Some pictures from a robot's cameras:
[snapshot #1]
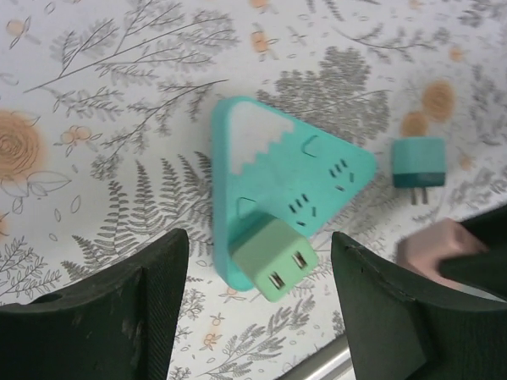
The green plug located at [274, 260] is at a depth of 0.188 meters.
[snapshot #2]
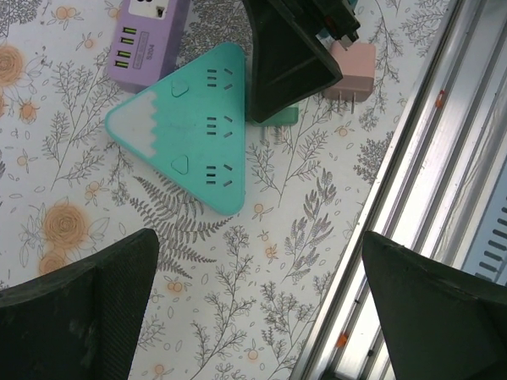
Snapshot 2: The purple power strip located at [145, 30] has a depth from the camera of 0.296 meters.
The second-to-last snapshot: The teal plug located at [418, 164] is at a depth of 0.285 meters.
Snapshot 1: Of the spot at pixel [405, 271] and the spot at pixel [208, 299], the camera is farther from the spot at pixel [208, 299].
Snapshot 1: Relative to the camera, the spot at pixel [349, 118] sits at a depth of 0.295 meters.
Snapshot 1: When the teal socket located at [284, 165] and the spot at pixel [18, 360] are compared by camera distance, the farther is the teal socket located at [284, 165].
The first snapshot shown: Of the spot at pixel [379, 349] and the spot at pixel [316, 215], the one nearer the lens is the spot at pixel [379, 349].
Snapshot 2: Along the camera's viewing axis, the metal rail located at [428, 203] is 0.307 meters out.
